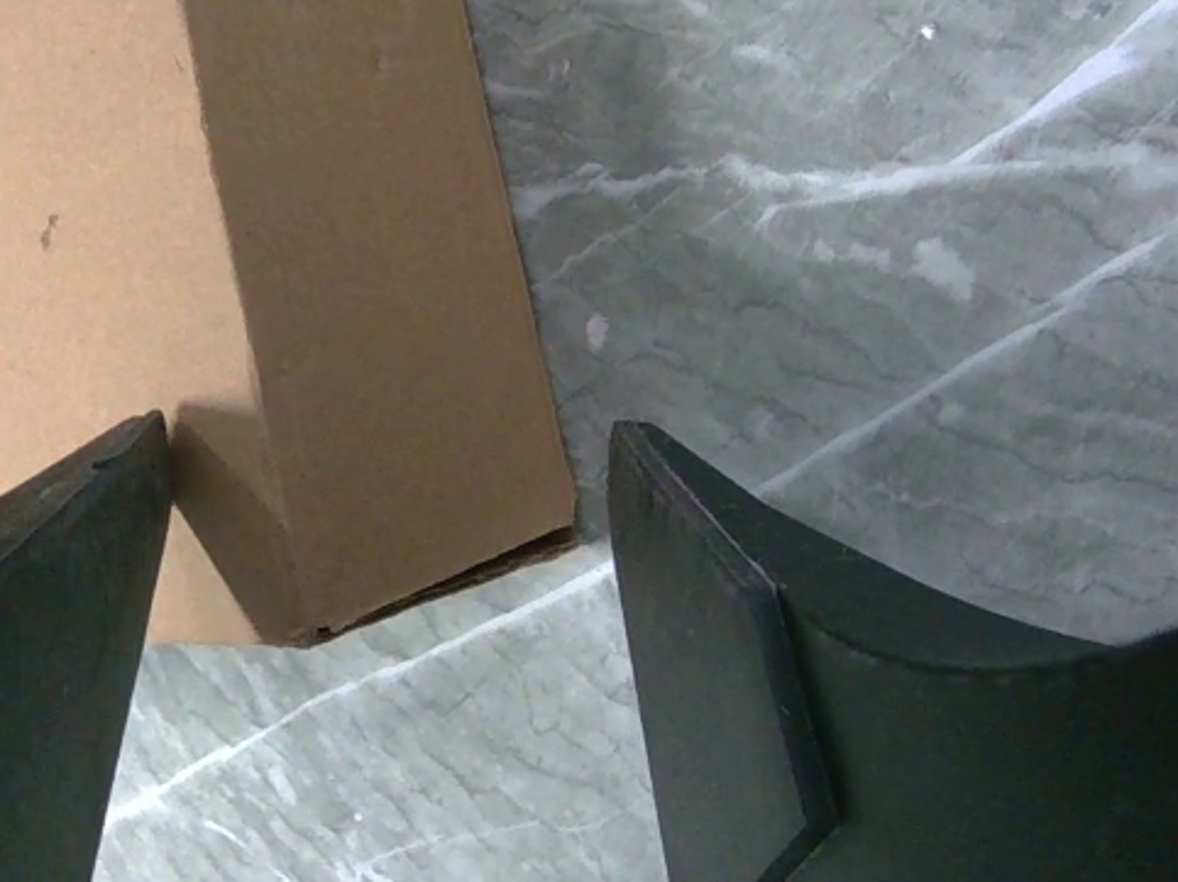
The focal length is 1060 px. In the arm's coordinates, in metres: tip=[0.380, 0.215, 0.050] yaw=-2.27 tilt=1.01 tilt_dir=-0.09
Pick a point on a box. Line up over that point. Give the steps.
Box: pixel (123, 138)
Where the gripper would land: (394, 443)
Error right in the picture ≈ -0.030 m
Error up in the picture ≈ 0.042 m
Picture right, in the arm's axes = (cos(yaw), sin(yaw)) = (cos(-2.27), sin(-2.27)) = (-0.644, -0.765)
Picture up, in the arm's axes = (-sin(yaw), cos(yaw)) = (0.765, -0.644)
Move = error right · picture right + error up · picture up = -0.030 · (-0.644, -0.765) + 0.042 · (0.765, -0.644) = (0.051, -0.004) m
New position = tip + move = (0.380, 0.215) + (0.051, -0.004) = (0.431, 0.211) m
Length of the move = √(0.051² + (-0.004)²) = 0.051 m
Lined up already (within 0.02 m)? 0.051 ≥ 0.02, so no
